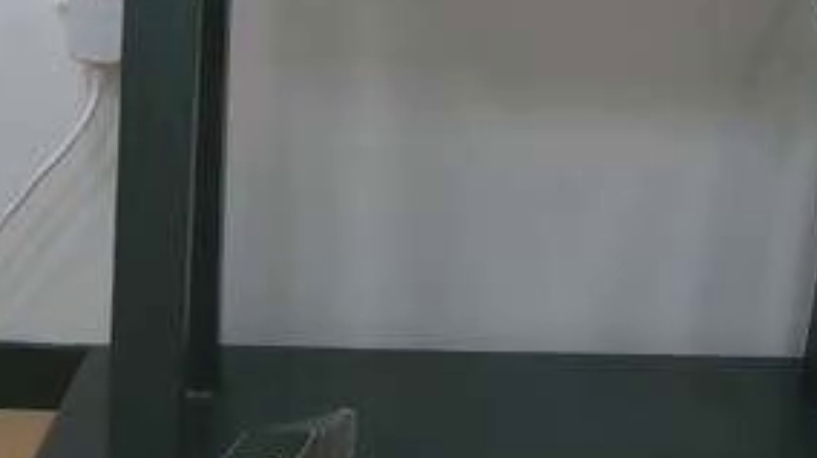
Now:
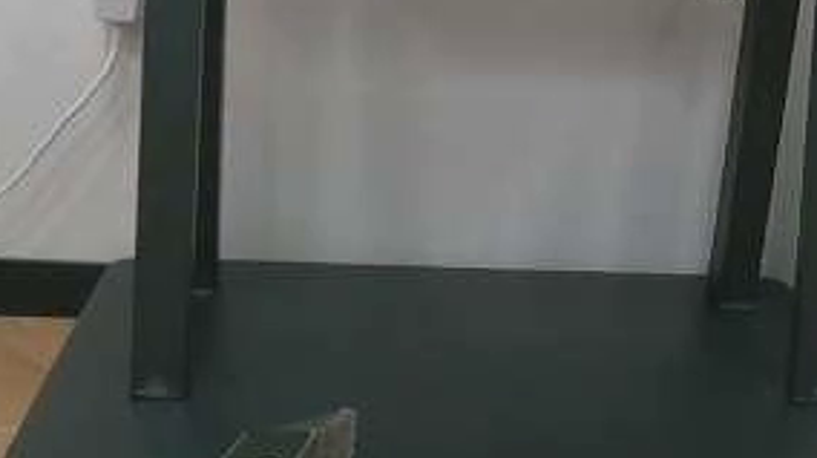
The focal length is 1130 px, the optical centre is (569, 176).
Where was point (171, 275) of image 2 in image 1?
[154, 401]
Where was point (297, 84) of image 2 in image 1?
[315, 135]
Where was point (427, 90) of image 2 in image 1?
[469, 141]
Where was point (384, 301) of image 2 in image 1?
[419, 400]
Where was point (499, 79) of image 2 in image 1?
[555, 127]
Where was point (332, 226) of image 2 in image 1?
[356, 301]
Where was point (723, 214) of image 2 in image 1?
out of view
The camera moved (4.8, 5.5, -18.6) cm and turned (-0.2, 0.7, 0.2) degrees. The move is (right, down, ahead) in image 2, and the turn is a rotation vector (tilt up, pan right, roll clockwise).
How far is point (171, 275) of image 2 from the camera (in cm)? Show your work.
In image 1: (154, 401)
Lens distortion: small
Corrected for the turn = (154, 401) rotated by (0.2, -0.7, -0.2) degrees = (139, 399)
Parallax in y = 399 − 275 = 124 px
Pixels from centre = 399 − 176 = 223 px
Depth = (focal length × move down − pixels from centre × move ahead) / parallax = (1130 × 5.5 − 223 × (-18.6)) / 124 = (6215 − (-4147.8)) / 124 = 10362.8 / 124 = 83.6 cm
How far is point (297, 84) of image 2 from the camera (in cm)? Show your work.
In image 1: (315, 135)
Lens distortion: small
Corrected for the turn = (315, 135) rotated by (0.2, -0.7, -0.2) degrees = (300, 132)
Parallax in y = 132 − 84 = 48 px
Pixels from centre = 132 − 176 = -44 px
Depth = (focal length × move down − pixels from centre × move ahead) / parallax = (1130 × 5.5 − (-44) × (-18.6)) / 48 = (6215 − 818.4) / 48 = 5396.6 / 48 = 112.4 cm
